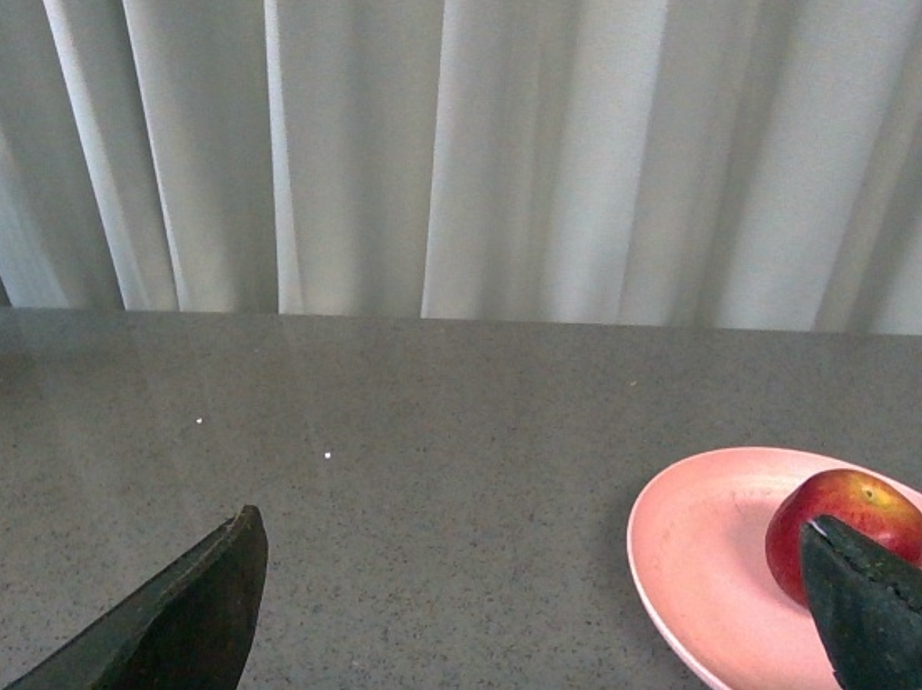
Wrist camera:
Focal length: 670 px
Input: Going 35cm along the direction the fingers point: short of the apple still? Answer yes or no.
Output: No
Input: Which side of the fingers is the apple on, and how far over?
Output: 20.5cm to the right
